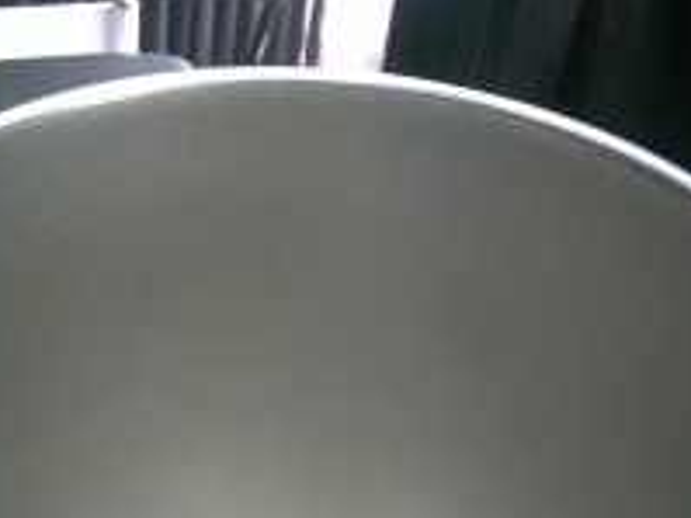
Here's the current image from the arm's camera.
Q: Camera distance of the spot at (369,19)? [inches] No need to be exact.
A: About 93 in.
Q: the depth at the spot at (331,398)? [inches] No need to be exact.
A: About 5 in.
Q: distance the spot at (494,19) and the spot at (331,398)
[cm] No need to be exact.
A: About 133 cm.
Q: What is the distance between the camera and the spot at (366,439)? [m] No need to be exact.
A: About 0.13 m.
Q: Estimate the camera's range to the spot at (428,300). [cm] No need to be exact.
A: About 12 cm.
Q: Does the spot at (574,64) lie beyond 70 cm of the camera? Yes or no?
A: Yes.
